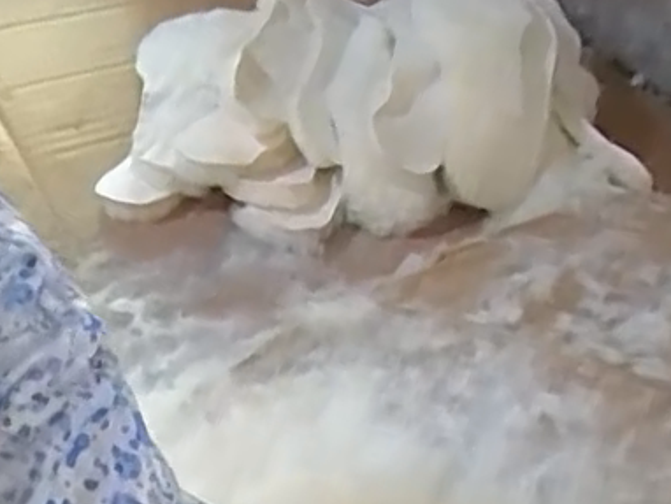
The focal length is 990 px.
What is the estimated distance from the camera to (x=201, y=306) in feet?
2.13

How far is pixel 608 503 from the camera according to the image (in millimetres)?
496

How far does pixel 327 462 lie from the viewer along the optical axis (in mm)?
518

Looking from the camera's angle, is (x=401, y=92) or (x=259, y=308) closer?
(x=259, y=308)

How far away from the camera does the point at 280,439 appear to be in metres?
0.53

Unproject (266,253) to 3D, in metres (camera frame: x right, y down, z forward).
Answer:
(-0.047, 0.001, 0.675)

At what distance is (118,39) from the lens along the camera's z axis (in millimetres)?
896

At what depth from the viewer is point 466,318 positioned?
568 mm

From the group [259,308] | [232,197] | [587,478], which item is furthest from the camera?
[232,197]

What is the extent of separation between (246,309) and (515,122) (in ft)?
0.73

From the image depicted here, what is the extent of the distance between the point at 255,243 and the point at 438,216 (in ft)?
0.47

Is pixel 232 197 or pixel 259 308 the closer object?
pixel 259 308

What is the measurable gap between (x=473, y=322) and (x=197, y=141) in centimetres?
25.2

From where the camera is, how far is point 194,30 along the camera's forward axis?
848 millimetres

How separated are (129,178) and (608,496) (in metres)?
0.41

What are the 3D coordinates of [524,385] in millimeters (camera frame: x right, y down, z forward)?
(103, 73, 536)

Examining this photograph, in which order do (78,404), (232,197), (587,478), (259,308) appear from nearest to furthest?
(78,404)
(587,478)
(259,308)
(232,197)

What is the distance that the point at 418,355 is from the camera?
0.57 meters

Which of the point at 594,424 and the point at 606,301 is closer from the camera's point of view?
the point at 594,424

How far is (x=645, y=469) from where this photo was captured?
0.50 metres

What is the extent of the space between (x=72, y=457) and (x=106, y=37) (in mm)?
659

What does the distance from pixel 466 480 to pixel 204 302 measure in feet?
0.73

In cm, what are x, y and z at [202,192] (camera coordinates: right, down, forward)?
(-9.6, -4.3, 71.7)
